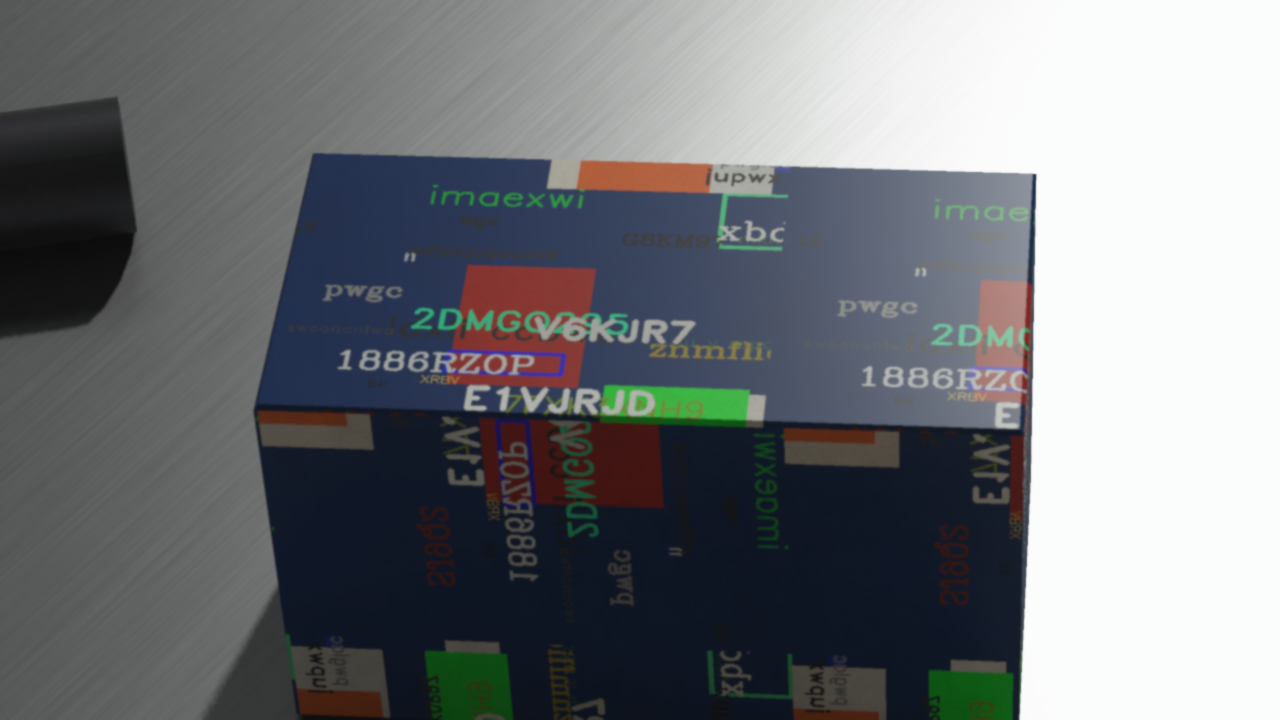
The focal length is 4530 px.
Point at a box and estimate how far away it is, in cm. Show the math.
Pixel: (652, 440)
Edges: (256, 432), (1031, 454)
Size in pixels = sqrt((1031 - 256)^2 + (454 - 432)^2) = 775 px
True size: about 12.8 cm
Depth = focal length * true size / size in pixels = 4530 * 12.8 / 775 = 74.8 cm
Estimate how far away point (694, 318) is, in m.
0.758
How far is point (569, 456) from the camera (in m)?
0.748
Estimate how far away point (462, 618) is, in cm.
77.7
